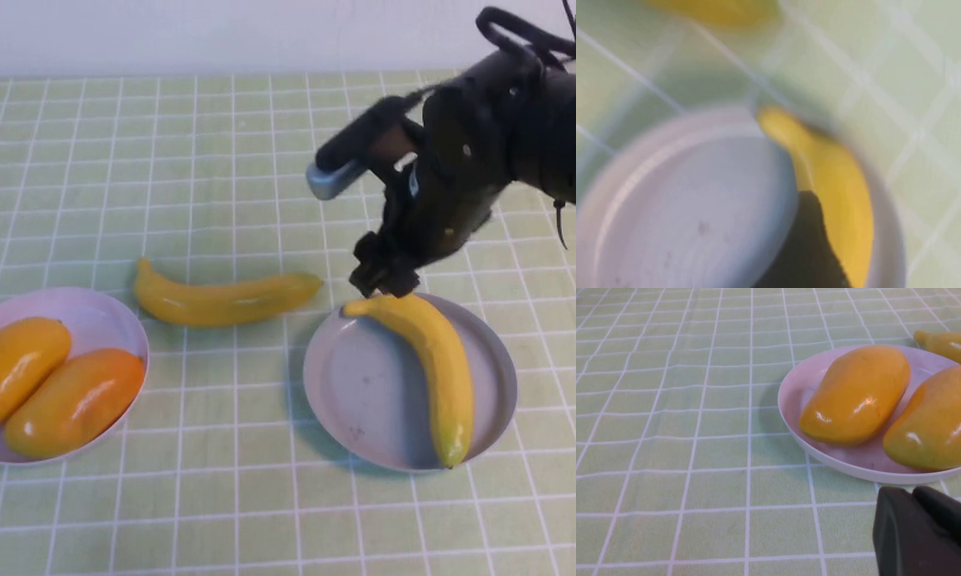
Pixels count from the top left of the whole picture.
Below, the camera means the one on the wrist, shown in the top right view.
> Can you tell me whether point (703,156) or point (959,156) is closer to the camera?
point (703,156)
> Determine the distance from point (751,74) to point (703,156). Use cm.
5.3
> Under 10cm from the camera, point (861,107)? Answer yes or no.
no
> What distance is point (751,74) from the camera at? Use cm.
20.5
